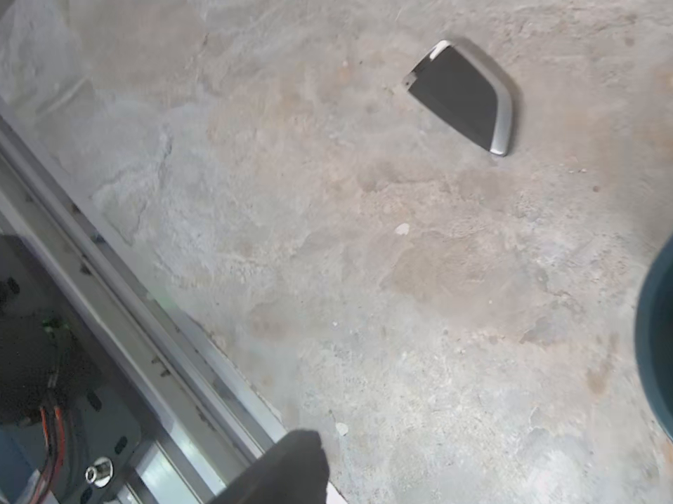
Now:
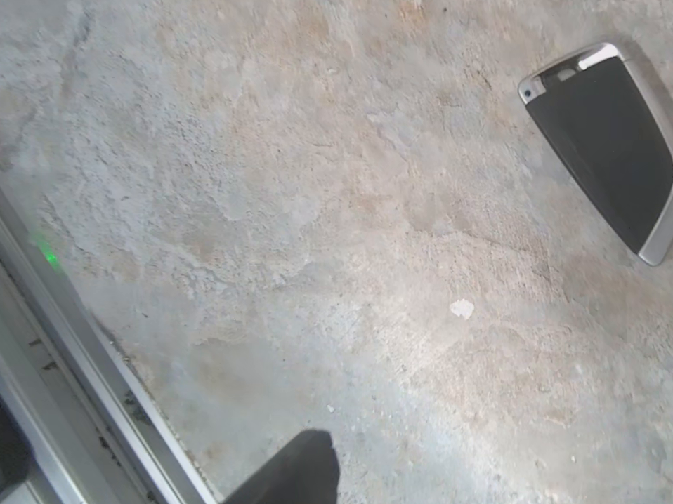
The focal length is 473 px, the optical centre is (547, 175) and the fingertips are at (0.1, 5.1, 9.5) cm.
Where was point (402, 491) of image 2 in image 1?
[389, 363]
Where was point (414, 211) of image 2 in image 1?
[363, 181]
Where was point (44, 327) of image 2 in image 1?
[160, 349]
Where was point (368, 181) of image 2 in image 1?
[334, 173]
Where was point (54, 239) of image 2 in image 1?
[161, 276]
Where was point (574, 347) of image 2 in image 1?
[474, 228]
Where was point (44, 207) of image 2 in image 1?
[155, 258]
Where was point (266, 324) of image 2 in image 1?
[288, 282]
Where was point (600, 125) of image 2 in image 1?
[446, 82]
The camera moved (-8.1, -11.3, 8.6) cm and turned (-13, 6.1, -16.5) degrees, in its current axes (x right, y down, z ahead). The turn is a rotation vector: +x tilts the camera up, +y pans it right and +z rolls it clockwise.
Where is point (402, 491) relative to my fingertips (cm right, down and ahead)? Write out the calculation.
In image 1: (389, 363)
Lens distortion: small
With the camera's turn undone = (389, 363) rotated by (13, -6.1, 16.5) degrees = (309, 196)
Disparity in y = 196 − 491 = -295 px
Pixels from centre = 196 − 175 = 21 px
Depth = (focal length × move down − pixels from centre × move ahead) / disparity = (473 × (-11.3) − 21 × 8.6) / (-295) = (-5344.9 − 180.6) / (-295) = -5525.5 / (-295) = 18.7 cm
Right of the camera ≈ -5.7 cm
Down from the camera ≈ 11.6 cm
From the fingertips = (right, down, depth) − fingertips = (-5.7, 11.6, 18.7) − (0.1, 5.1, 9.5) = (-5.8, 6.5, 9.2) cm
Between the fingers? no
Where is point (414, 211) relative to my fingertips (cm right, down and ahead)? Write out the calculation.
In image 1: (363, 181)
Lens distortion: small
With the camera's turn undone = (363, 181) rotated by (13, -6.1, 16.5) degrees = (317, 5)
Disparity in y = 5 − 211 = -206 px
Pixels from centre = 5 − 175 = -170 px
Depth = (focal length × move down − pixels from centre × move ahead) / disparity = (473 × (-11.3) − (-170) × 8.6) / (-206) = (-5344.9 − (-1462)) / (-206) = -3882.9 / (-206) = 18.8 cm
Right of the camera = (x − centre x) × depth / focal length = (414 − 547) × 18.8 / 473 = -5.3 cm
Down from the camera = (y − centre y) × depth / focal length = (211 − 175) × 18.8 / 473 = 1.4 cm
From the fingertips = (right, down, depth) − fingertips = (-5.3, 1.4, 18.8) − (0.1, 5.1, 9.5) = (-5.4, -3.7, 9.3) cm
Between the fingers? no
